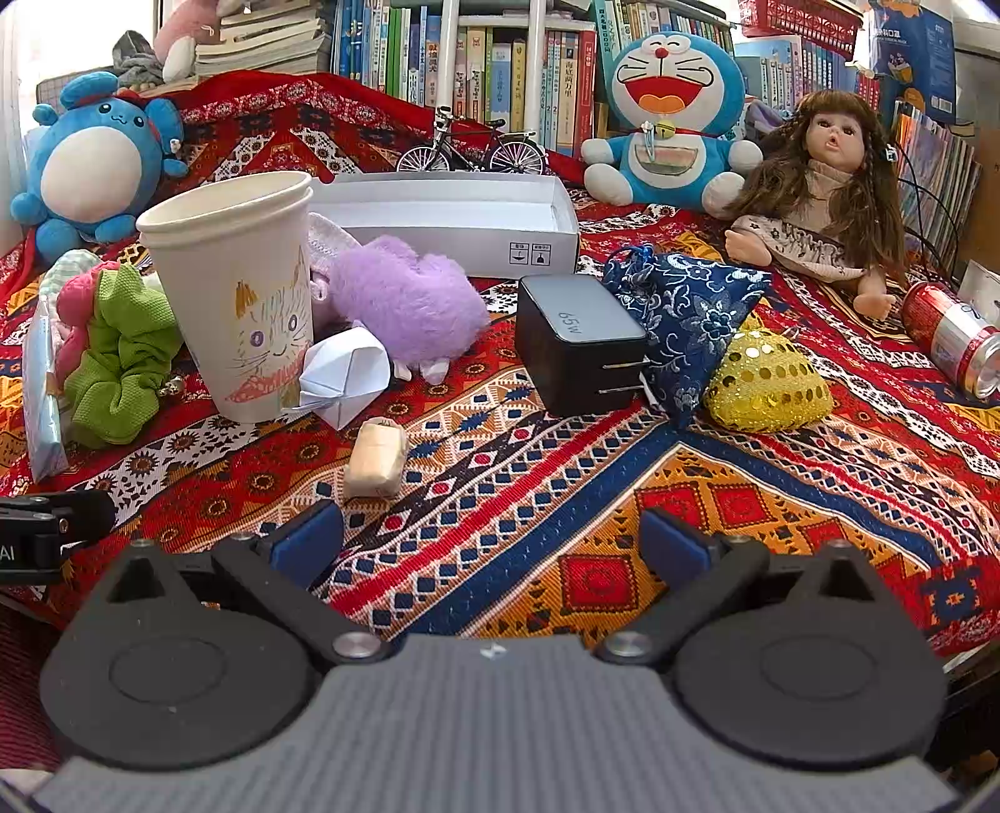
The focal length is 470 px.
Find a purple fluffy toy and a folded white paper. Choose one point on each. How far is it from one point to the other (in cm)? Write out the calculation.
Purple fluffy toy: at (400, 301), depth ≈ 20.0 cm
Folded white paper: at (344, 376), depth ≈ 17.3 cm
Difference across the image ≈ 3.8 cm
Depth difference = 20.0 − 17.3 = 2.7 cm
Total distance = √(difference across the image² + depth difference²) = √(3.8² + 2.7²) = 4.7 cm
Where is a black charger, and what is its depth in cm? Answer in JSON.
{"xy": [574, 344], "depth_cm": 17.9}
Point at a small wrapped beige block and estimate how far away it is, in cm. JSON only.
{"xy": [375, 460], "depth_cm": 15.9}
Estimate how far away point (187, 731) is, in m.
0.03
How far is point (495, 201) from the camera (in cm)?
46.7
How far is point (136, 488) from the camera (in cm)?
15.1
